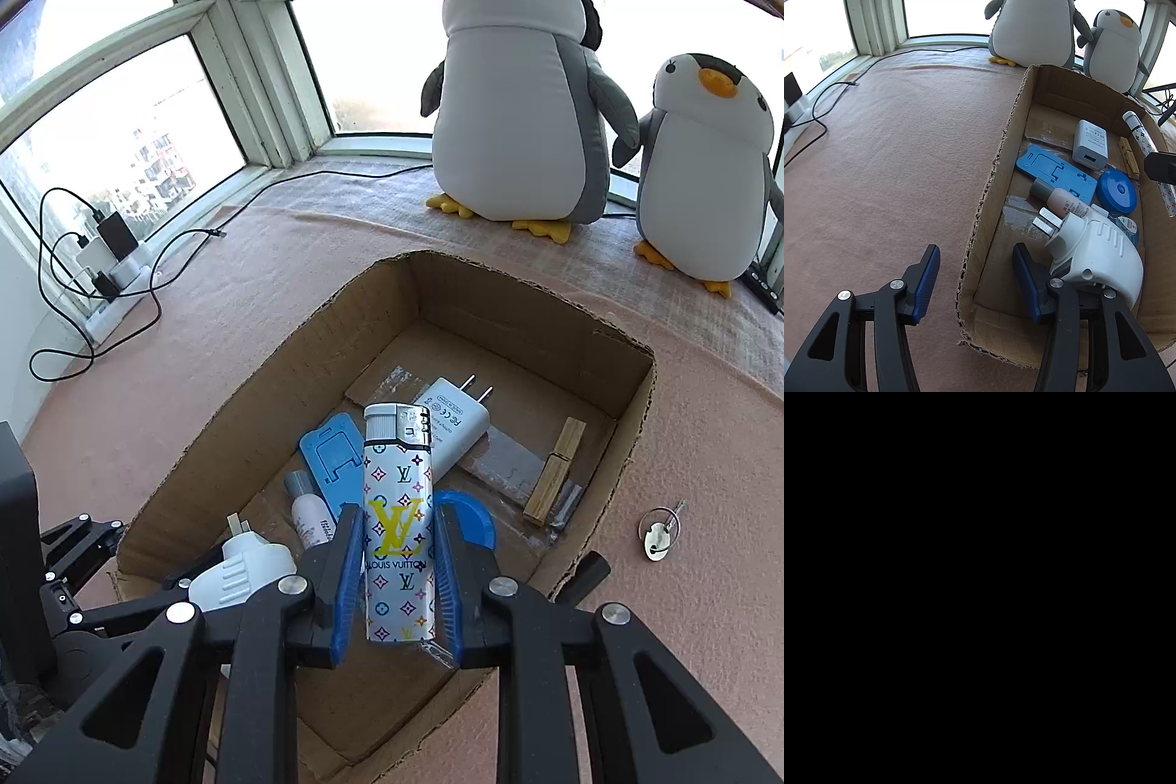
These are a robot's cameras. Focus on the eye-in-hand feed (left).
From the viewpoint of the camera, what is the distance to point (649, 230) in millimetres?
251

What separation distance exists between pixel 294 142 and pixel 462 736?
2.417 feet

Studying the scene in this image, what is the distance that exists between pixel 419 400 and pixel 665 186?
27.3 cm

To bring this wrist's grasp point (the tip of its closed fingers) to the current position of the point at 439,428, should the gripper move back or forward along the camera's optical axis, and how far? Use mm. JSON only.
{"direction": "forward", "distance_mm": 56}

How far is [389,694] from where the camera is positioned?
0.453 feet

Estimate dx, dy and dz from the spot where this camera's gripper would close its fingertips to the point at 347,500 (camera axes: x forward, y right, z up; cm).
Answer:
(6.8, -2.7, -1.2)

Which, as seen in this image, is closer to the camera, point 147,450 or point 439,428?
point 439,428

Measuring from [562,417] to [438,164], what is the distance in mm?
276

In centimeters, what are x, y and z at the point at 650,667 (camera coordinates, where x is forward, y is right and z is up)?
(4.4, 5.1, -5.3)

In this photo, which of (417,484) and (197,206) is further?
(197,206)

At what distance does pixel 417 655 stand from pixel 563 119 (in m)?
0.380

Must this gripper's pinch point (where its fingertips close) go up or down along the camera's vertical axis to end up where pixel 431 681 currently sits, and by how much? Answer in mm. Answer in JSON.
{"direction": "down", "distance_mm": 92}

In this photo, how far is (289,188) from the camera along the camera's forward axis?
485mm

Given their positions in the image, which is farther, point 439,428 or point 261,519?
point 261,519

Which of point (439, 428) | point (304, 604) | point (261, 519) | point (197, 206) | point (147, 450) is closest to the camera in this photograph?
point (304, 604)

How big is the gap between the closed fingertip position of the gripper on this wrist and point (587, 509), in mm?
82

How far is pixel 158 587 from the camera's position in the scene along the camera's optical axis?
164mm

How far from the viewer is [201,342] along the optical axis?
321 mm

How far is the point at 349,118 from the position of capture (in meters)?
0.490

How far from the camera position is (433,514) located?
11.5 centimetres

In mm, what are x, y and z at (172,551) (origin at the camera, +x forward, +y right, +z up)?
(179, -131, -92)

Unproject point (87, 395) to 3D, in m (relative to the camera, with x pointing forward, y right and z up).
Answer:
(0.334, -0.360, 0.004)

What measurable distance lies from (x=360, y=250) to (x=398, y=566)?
302 millimetres

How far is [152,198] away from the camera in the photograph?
17.33 inches

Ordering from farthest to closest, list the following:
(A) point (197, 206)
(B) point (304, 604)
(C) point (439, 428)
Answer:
1. (A) point (197, 206)
2. (C) point (439, 428)
3. (B) point (304, 604)

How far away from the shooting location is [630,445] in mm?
124

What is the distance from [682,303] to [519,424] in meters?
0.198
